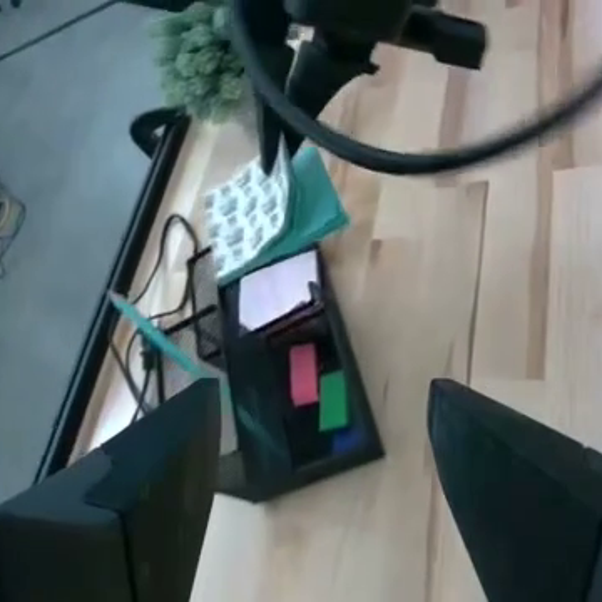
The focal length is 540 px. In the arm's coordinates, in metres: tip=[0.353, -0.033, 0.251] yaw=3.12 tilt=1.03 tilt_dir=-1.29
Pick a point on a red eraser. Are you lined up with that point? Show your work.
Red eraser: at (301, 370)
Spot straight below the gripper: (505, 575)
Gap right in the picture ≈ -0.107 m
Gap up in the picture ≈ 0.143 m
Picture right, in the arm's axes = (cos(yaw), sin(yaw)) = (cos(3.12), sin(3.12)) = (-1.000, 0.022)
Picture up, in the arm's axes = (-sin(yaw), cos(yaw)) = (-0.022, -1.000)
Move = gap right × picture right + gap up × picture up = -0.107 × (-1.000, 0.022) + 0.143 × (-0.022, -1.000) = (0.104, -0.145) m
Target = tip + move = (0.353, -0.033) + (0.104, -0.145) = (0.457, -0.178) m
Distance to move = √(0.104² + (-0.145)²) = 0.178 m
Lined up (within 0.02 m)? 0.178 ≥ 0.02, so no
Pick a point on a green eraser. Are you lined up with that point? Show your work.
Green eraser: at (330, 398)
Spot straight below the gripper: (505, 575)
Gap right in the picture ≈ -0.087 m
Gap up in the picture ≈ 0.116 m
Picture right, in the arm's axes = (cos(yaw), sin(yaw)) = (cos(3.12), sin(3.12)) = (-1.000, 0.022)
Picture up, in the arm's axes = (-sin(yaw), cos(yaw)) = (-0.022, -1.000)
Move = gap right × picture right + gap up × picture up = -0.087 × (-1.000, 0.022) + 0.116 × (-0.022, -1.000) = (0.084, -0.118) m
Target = tip + move = (0.353, -0.033) + (0.084, -0.118) = (0.437, -0.151) m
Distance to move = √(0.084² + (-0.118)²) = 0.145 m
Lined up (within 0.02 m)? 0.145 ≥ 0.02, so no
